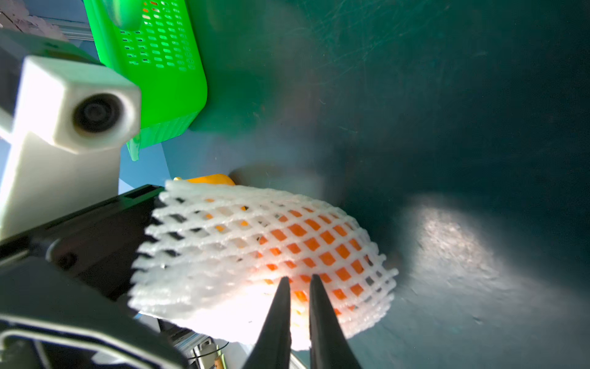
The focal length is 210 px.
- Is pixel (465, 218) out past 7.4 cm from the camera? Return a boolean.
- True
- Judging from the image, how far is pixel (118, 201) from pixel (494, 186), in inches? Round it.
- roughly 8 in
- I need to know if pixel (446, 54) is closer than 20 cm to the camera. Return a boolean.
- True
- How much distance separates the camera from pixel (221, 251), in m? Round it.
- The depth is 0.10 m.
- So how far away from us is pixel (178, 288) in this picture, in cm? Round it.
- Looks like 10 cm.
